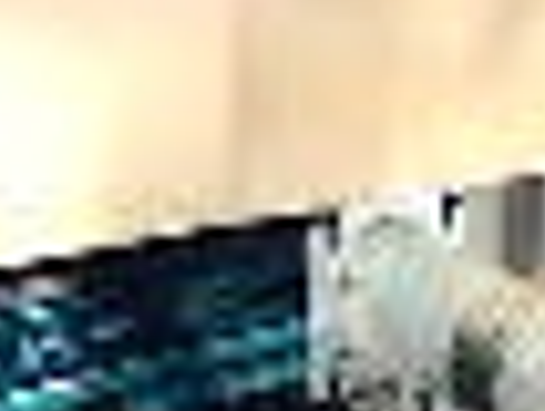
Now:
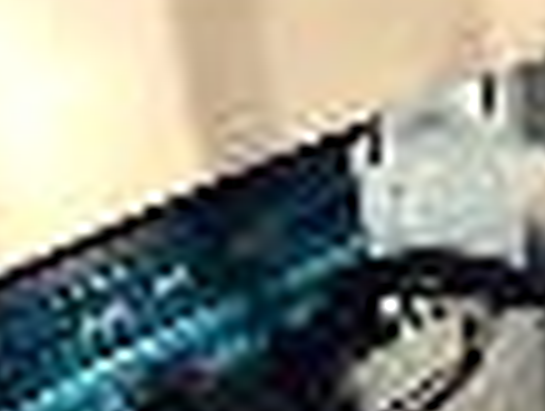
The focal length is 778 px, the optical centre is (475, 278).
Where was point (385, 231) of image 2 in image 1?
[327, 322]
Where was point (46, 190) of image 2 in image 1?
[4, 206]
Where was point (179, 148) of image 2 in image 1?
[138, 193]
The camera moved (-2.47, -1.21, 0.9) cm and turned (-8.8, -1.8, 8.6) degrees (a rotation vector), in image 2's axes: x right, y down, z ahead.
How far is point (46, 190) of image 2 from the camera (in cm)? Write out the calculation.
In image 1: (4, 206)
Lens distortion: too large to triangulate
Depth ≈ 32.0 cm
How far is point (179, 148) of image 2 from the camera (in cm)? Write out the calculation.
In image 1: (138, 193)
Lens distortion: too large to triangulate
Depth ≈ 36.2 cm
